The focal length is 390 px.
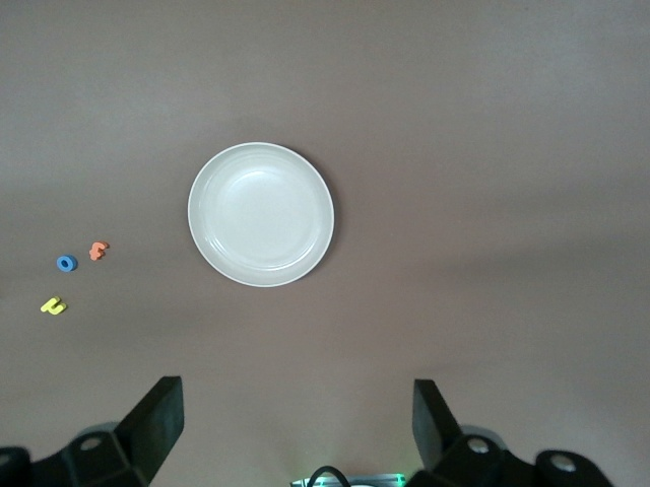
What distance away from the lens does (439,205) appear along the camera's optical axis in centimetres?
53.0

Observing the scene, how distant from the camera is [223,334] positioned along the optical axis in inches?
23.99

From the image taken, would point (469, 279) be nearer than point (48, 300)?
Yes

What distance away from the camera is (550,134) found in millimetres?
496

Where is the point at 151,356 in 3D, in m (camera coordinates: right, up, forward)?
(-0.284, -0.180, 0.631)

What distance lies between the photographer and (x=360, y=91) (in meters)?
0.498

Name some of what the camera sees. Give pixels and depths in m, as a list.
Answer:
- empty beige plate [262,215]: 0.546 m

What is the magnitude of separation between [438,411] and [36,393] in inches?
31.05

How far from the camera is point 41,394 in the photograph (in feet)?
2.187

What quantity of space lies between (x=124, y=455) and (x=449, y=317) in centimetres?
52.9

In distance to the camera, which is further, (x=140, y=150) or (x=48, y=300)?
(x=48, y=300)

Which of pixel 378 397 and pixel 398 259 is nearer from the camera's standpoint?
pixel 398 259

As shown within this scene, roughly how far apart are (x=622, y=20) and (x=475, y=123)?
0.193 meters

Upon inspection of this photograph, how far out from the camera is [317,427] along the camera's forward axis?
0.646m

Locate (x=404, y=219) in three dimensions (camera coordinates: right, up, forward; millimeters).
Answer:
(106, 35, 539)

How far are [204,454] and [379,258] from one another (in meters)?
0.466

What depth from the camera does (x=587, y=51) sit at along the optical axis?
468 millimetres

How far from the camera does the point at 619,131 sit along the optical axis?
19.27 inches
